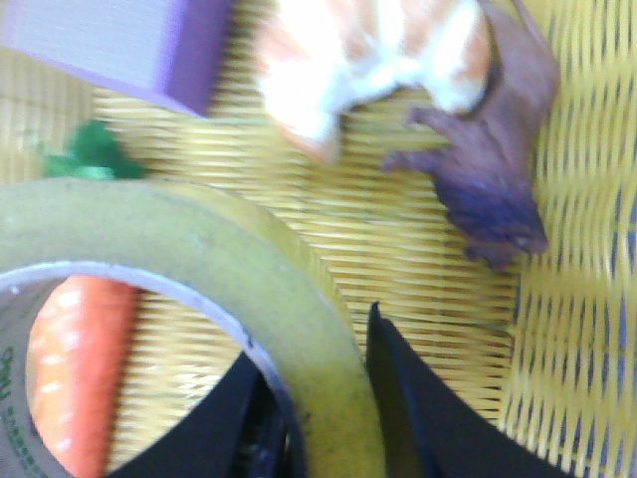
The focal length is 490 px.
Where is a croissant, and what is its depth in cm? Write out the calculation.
Location: (328, 55)
Endpoints: (258, 81), (486, 81)
Span in the image = 486 − 258 = 228 px
Actual span ≈ 9.5 cm
Distance = focal length × actual span / span in the image = 490 × 9.5 / 228 = 20.4 cm
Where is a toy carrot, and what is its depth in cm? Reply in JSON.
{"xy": [81, 333], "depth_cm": 21.4}
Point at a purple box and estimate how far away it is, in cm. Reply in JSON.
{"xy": [153, 50], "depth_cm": 18.0}
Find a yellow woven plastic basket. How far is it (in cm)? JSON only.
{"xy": [533, 343], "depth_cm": 22.2}
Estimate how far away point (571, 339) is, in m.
0.204
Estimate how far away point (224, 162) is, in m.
0.246
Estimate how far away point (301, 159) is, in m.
0.244
